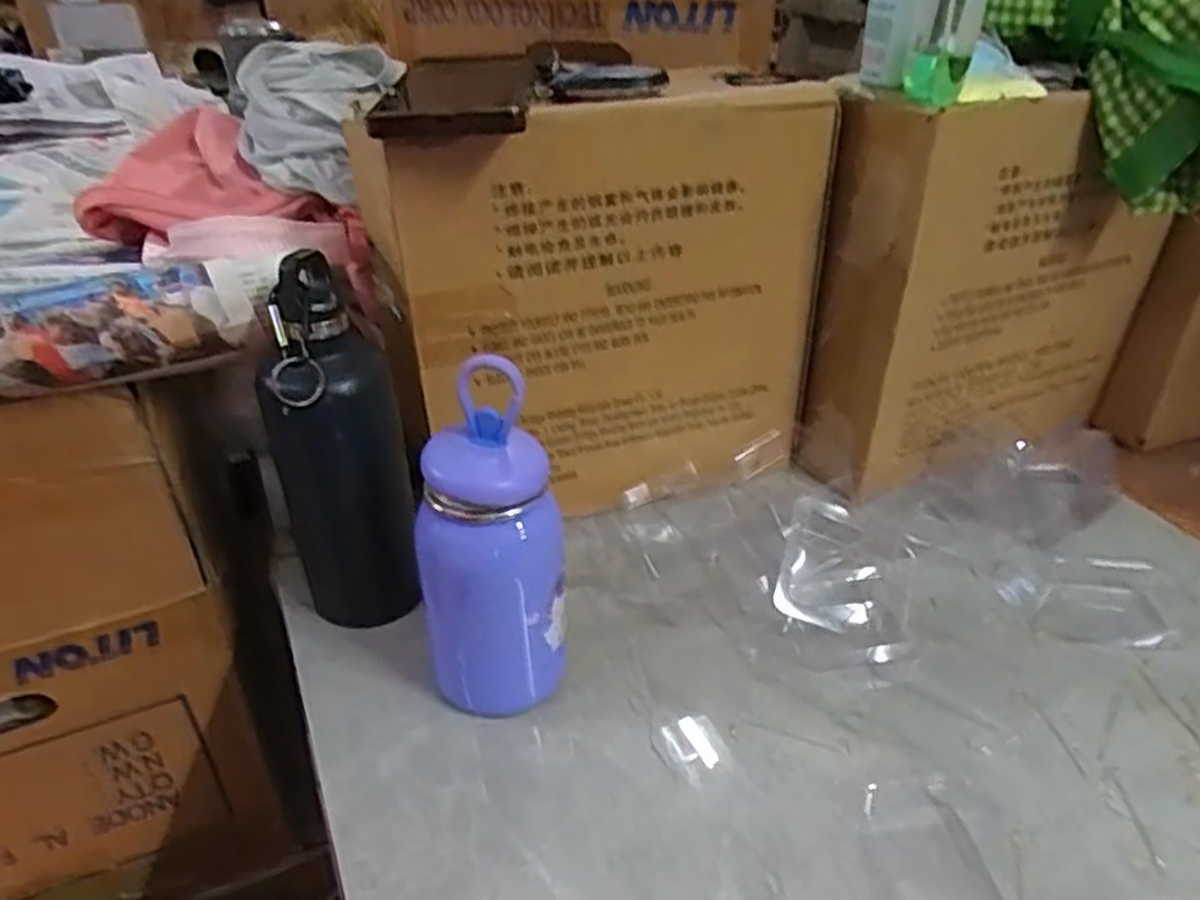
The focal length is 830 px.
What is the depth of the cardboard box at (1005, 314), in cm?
61.6
